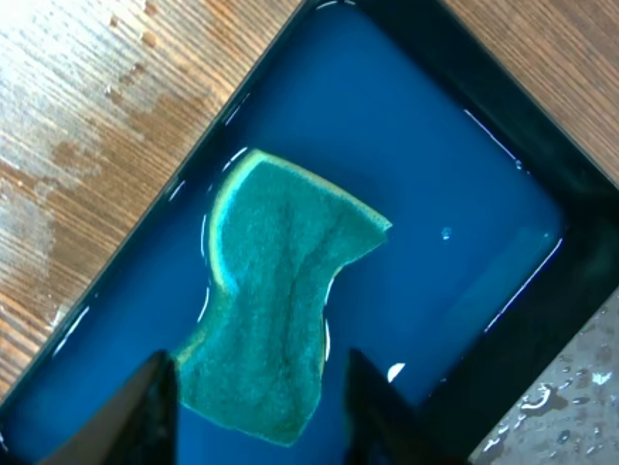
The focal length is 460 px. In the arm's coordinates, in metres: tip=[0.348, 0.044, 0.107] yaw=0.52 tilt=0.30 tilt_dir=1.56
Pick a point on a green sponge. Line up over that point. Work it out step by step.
Green sponge: at (292, 228)
Spot straight below the gripper: (221, 250)
Gap right in the picture ≈ 0.028 m
Gap up in the picture ≈ 0.008 m
Picture right, in the arm's axes = (cos(yaw), sin(yaw)) = (cos(0.52), sin(0.52)) = (0.868, 0.497)
Picture up, in the arm's axes = (-sin(yaw), cos(yaw)) = (-0.497, 0.868)
Move = gap right · picture right + gap up · picture up = 0.028 · (0.868, 0.497) + 0.008 · (-0.497, 0.868) = (0.020, 0.021) m
Target = tip + move = (0.348, 0.044) + (0.020, 0.021) = (0.368, 0.065) m
Distance to move = √(0.020² + 0.021²) = 0.029 m
Lined up before moving (within 0.02 m)? 0.029 ≥ 0.02, so no
